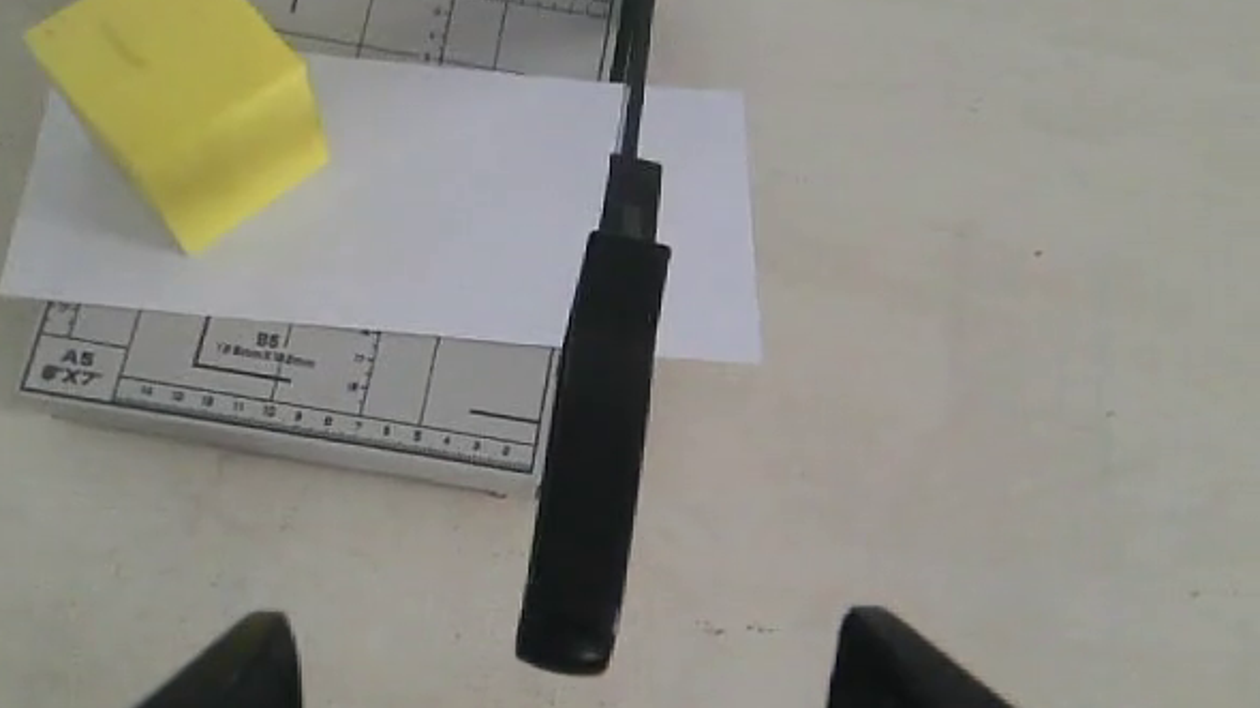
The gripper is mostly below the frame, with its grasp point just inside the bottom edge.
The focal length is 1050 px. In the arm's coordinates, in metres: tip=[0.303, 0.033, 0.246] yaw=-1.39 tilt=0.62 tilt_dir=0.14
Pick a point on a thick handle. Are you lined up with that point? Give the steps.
Thick handle: pixel (591, 478)
Going straight down, the gripper lands at: (547, 681)
Error right in the image: about 0.008 m
Error up in the image: about 0.037 m
Image right, in the arm's axes = (cos(yaw), sin(yaw)) = (cos(-1.39), sin(-1.39)) = (0.180, -0.984)
Image up, in the arm's axes = (-sin(yaw), cos(yaw)) = (0.984, 0.180)
Move = error right * image right + error up * image up = 0.008 * (0.180, -0.984) + 0.037 * (0.984, 0.180) = (0.038, -0.001) m
Goal = tip + move = (0.303, 0.033) + (0.038, -0.001) = (0.341, 0.032) m
Distance to move = sqrt(0.038^2 + (-0.001)^2) = 0.038 m
Lined up (within 0.02 m)? 0.038 >= 0.02, so no
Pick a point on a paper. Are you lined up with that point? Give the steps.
Paper: pixel (443, 223)
Going straight down, the gripper lands at: (547, 681)
Error right in the image: about -0.036 m
Error up in the image: about 0.159 m
Image right, in the arm's axes = (cos(yaw), sin(yaw)) = (cos(-1.39), sin(-1.39)) = (0.180, -0.984)
Image up, in the arm's axes = (-sin(yaw), cos(yaw)) = (0.984, 0.180)
Move = error right * image right + error up * image up = -0.036 * (0.180, -0.984) + 0.159 * (0.984, 0.180) = (0.150, 0.064) m
Goal = tip + move = (0.303, 0.033) + (0.150, 0.064) = (0.453, 0.097) m
Distance to move = sqrt(0.150^2 + 0.064^2) = 0.163 m
Lined up (within 0.02 m)? 0.163 >= 0.02, so no
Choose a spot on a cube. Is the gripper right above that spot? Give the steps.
Cube: pixel (163, 60)
Going straight down, the gripper lands at: (547, 681)
Error right in the image: about -0.117 m
Error up in the image: about 0.181 m
Image right, in the arm's axes = (cos(yaw), sin(yaw)) = (cos(-1.39), sin(-1.39)) = (0.180, -0.984)
Image up, in the arm's axes = (-sin(yaw), cos(yaw)) = (0.984, 0.180)
Move = error right * image right + error up * image up = -0.117 * (0.180, -0.984) + 0.181 * (0.984, 0.180) = (0.157, 0.148) m
Goal = tip + move = (0.303, 0.033) + (0.157, 0.148) = (0.460, 0.181) m
Distance to move = sqrt(0.157^2 + 0.148^2) = 0.216 m
Lined up (within 0.02 m)? 0.216 >= 0.02, so no
